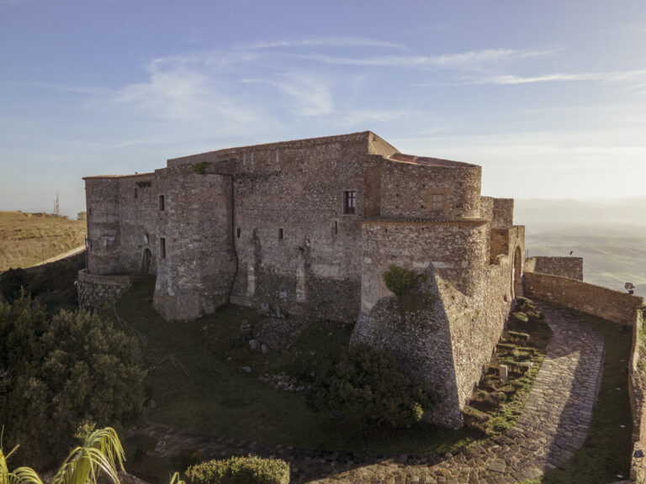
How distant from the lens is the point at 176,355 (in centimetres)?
2147

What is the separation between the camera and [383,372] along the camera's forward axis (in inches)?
566

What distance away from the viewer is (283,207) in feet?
76.1

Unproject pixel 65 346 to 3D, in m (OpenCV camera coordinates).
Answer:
(-8.74, 3.55, 13.48)

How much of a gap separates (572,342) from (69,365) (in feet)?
76.7

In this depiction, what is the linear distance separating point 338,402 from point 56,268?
35.0 meters

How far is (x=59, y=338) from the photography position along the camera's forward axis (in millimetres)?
13727

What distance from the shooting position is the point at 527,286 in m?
28.7

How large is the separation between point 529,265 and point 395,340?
2203cm

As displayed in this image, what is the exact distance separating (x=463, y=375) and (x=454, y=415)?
1639 mm

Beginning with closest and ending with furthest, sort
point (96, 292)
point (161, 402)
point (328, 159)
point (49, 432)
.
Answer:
point (49, 432) → point (161, 402) → point (328, 159) → point (96, 292)

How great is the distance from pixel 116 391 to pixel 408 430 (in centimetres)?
1033

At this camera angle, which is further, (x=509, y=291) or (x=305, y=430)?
(x=509, y=291)

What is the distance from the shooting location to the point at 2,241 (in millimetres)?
51031

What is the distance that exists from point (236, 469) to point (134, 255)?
25908 millimetres

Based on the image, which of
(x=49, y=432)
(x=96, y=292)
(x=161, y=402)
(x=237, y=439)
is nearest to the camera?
(x=49, y=432)

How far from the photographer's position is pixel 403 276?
1598 cm

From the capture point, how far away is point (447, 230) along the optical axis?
1574 centimetres

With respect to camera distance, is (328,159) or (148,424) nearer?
(148,424)

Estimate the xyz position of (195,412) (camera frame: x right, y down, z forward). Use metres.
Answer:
(-5.40, 7.26, 16.86)

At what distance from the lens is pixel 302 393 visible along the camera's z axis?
1783cm

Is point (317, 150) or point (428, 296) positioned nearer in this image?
point (428, 296)

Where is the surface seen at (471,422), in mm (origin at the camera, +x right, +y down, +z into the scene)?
(5408, 6572, 14484)
